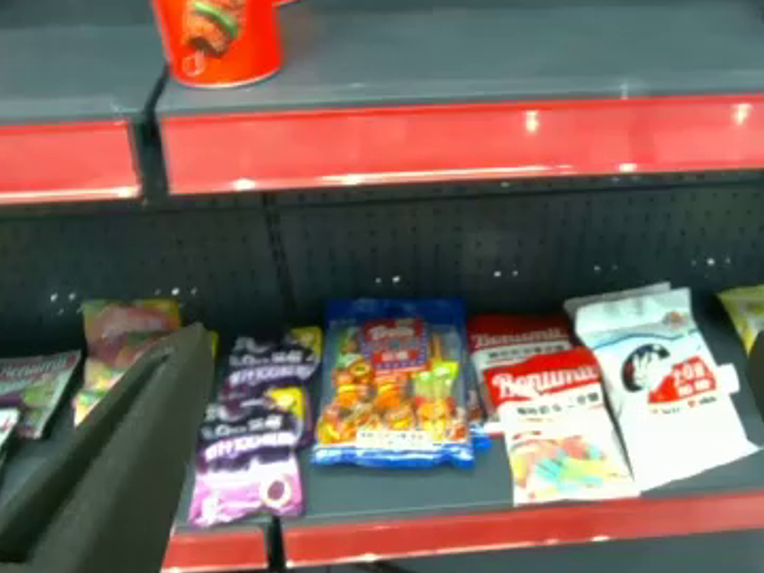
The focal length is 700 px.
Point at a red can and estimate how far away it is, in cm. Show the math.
Pixel: (217, 22)
Opposite edges: (162, 38), (279, 38)
Size in pixels = 279 - 162 = 117 px
True size: about 6.3 cm
Distance from the camera = focal length * true size / size in pixels = 700 * 6.3 / 117 = 37.7 cm
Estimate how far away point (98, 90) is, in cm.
39.3
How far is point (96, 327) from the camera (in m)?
0.815
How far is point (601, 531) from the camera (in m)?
0.698
